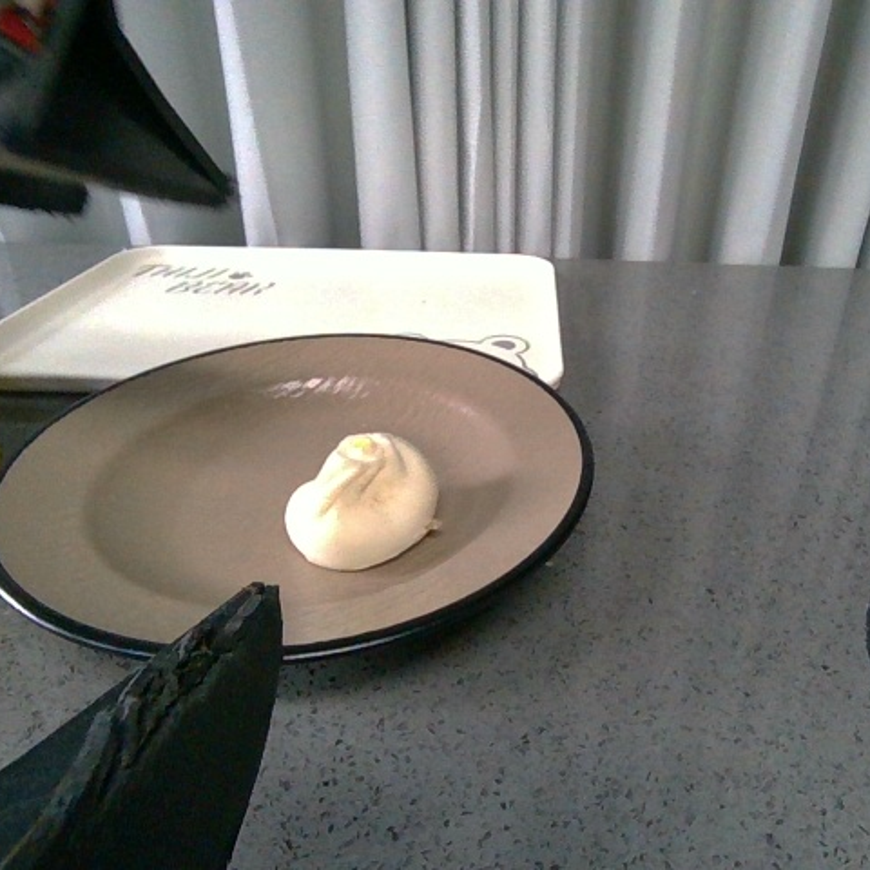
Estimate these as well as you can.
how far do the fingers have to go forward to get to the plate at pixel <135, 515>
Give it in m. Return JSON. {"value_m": 0.155}
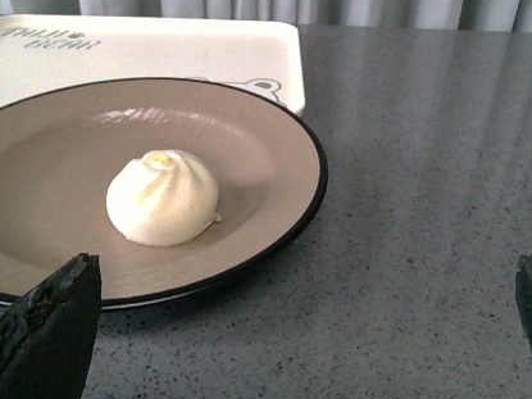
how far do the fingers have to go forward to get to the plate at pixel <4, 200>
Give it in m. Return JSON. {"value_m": 0.160}
